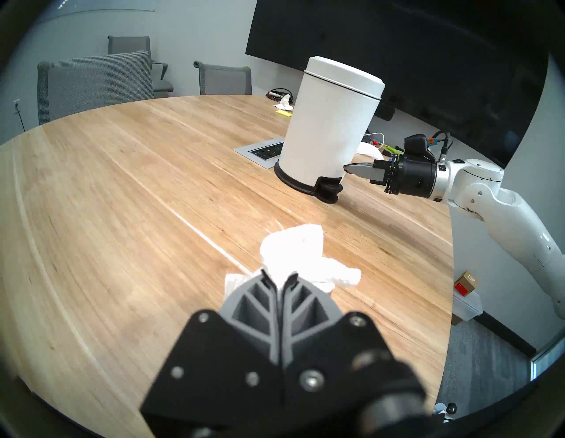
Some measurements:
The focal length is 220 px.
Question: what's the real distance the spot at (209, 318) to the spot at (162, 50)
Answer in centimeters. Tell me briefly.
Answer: Just about 272.3 centimeters.

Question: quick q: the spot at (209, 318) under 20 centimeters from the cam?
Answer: Yep.

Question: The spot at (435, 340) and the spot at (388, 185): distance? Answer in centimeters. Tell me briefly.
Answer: 27.4 centimeters or so.

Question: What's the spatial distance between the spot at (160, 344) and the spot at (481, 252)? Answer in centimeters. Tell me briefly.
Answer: About 169.0 centimeters, straight-line.

